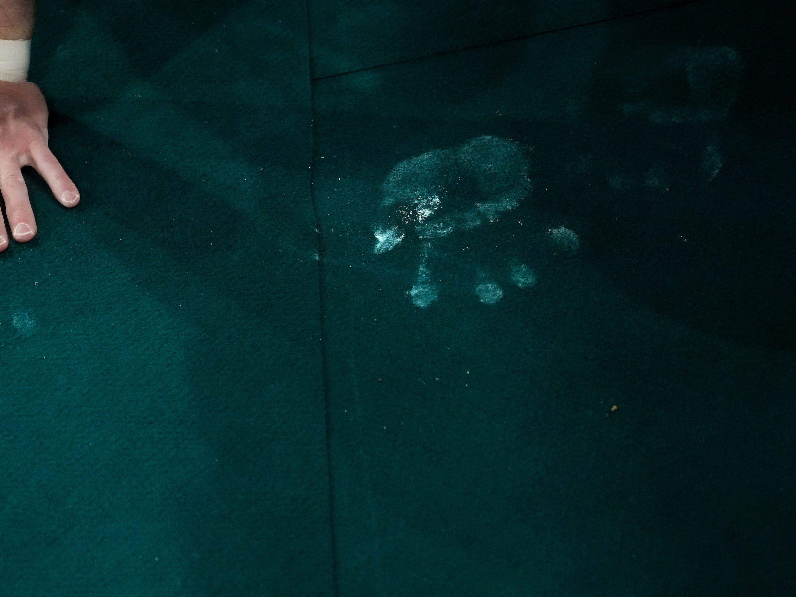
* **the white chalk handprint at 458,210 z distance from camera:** 75.9 centimetres
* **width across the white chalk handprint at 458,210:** 14.4 centimetres
